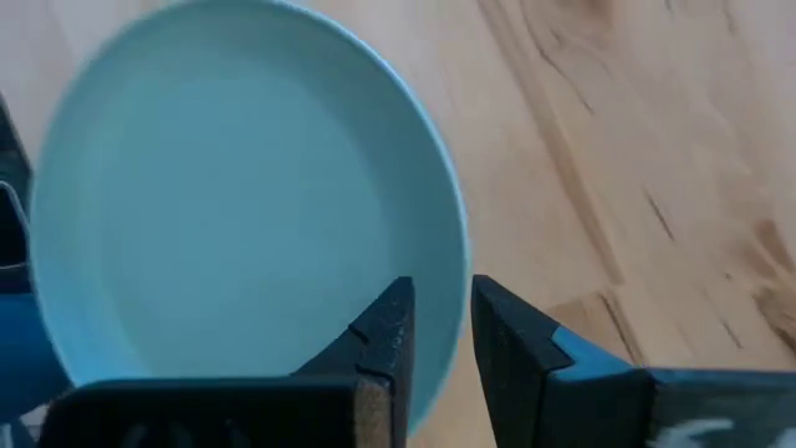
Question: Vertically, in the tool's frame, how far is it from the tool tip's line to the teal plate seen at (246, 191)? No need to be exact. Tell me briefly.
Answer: Just 1 cm up.

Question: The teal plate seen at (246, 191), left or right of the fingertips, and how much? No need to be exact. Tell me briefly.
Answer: Estimate: 8 cm to the left.

